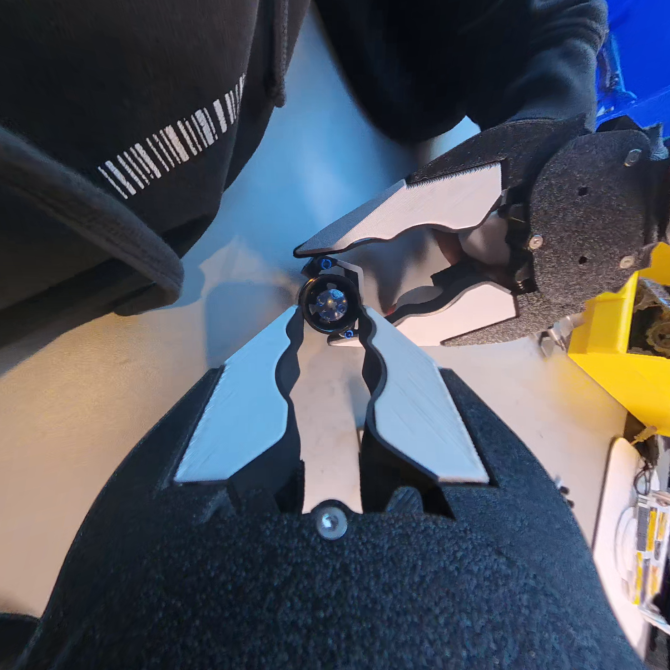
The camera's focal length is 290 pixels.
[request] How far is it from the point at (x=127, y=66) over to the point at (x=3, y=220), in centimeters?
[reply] 4.5 cm
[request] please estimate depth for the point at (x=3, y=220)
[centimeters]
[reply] 6.5 cm
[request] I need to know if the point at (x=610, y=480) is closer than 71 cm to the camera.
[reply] yep
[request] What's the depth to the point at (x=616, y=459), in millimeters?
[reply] 359 mm
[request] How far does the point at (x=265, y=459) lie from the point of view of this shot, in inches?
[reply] 2.6 in
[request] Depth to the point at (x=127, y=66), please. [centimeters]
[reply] 6.7 cm
